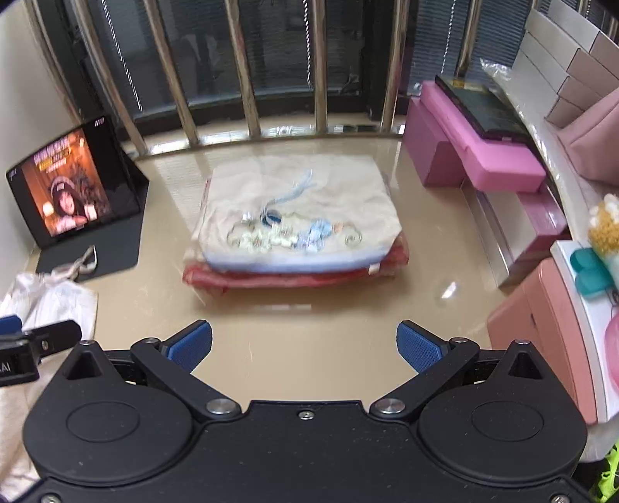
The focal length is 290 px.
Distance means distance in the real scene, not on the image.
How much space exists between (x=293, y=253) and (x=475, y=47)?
475 mm

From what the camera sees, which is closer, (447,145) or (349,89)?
(447,145)

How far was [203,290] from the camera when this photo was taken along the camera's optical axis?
1.113 ft

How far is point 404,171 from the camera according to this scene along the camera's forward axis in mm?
439

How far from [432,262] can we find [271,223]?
208mm

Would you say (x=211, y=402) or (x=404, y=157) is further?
(x=404, y=157)

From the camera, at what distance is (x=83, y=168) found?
358mm

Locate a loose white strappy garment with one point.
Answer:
(46,298)

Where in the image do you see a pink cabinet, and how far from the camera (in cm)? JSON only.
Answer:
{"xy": [542, 332], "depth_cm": 20.7}

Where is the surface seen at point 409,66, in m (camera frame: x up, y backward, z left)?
(0.350, -0.442, -0.191)

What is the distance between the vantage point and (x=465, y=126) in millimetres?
304

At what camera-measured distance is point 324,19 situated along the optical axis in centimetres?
33.6

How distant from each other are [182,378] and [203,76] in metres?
0.569

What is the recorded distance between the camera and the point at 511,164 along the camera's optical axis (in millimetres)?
259

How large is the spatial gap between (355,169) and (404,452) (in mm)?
358

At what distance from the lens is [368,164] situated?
36.4cm

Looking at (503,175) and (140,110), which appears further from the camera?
(140,110)

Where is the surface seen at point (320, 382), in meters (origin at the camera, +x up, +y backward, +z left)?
(-0.136, -0.277, -0.012)

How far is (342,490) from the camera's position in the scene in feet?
0.110
